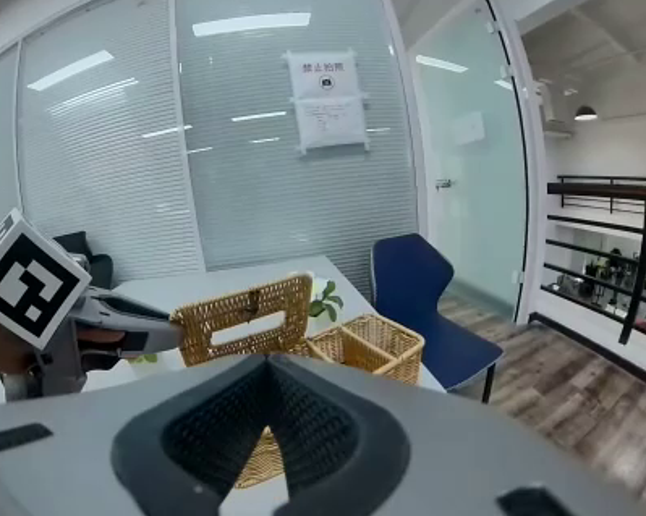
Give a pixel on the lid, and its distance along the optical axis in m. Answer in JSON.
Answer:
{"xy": [242, 316], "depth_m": 0.278}

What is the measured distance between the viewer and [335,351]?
0.407 metres

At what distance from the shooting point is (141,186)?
0.901 metres

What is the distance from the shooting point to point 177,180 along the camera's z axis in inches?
36.92

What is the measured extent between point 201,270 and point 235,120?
0.727 m

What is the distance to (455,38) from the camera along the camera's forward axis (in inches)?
58.57

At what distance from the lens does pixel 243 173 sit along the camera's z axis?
1.013 metres

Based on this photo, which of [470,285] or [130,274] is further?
[470,285]

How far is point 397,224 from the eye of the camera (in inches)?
49.05

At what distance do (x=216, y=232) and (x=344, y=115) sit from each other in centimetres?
81.3

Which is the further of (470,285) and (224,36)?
(470,285)

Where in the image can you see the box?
(379, 346)

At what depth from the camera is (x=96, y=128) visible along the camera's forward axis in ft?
2.525

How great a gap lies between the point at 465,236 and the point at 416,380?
212.9 cm

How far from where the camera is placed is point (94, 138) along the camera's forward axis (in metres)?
0.779

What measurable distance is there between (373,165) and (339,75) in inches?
18.38

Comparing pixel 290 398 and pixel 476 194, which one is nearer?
pixel 290 398

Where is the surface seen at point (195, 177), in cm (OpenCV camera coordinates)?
(-56.9, -36.7, 96.3)

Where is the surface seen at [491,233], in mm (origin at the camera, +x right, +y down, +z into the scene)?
(1359, -168, 1858)
